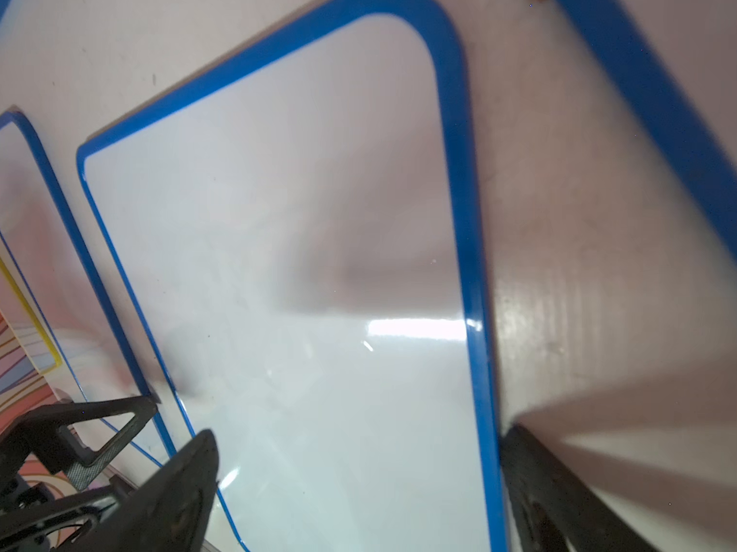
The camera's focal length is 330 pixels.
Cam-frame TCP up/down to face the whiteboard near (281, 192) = up
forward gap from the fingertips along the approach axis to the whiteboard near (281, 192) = 0.05 meters
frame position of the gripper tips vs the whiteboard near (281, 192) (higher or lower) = lower
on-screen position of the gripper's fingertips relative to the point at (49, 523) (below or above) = above
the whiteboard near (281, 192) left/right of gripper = left
